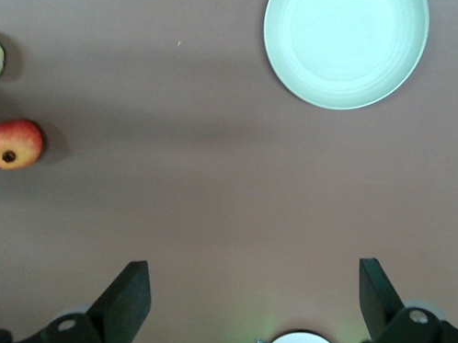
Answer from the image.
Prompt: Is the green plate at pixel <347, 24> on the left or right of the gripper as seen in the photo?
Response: Right, I think.

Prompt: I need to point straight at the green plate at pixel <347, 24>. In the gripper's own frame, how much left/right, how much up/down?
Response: Go 11.2 cm right and 17.7 cm up.

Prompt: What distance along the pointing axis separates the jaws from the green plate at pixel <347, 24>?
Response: 36.3 cm.

